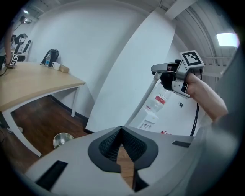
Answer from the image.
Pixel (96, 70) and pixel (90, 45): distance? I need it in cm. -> About 44.4cm.
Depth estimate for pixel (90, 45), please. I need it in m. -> Roughly 0.684m.
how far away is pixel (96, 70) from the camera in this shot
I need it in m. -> 0.809m from the camera.
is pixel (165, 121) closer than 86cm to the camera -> no
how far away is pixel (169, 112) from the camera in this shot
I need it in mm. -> About 1172mm from the camera.
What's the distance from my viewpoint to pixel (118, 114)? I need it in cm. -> 77.0cm, roughly.
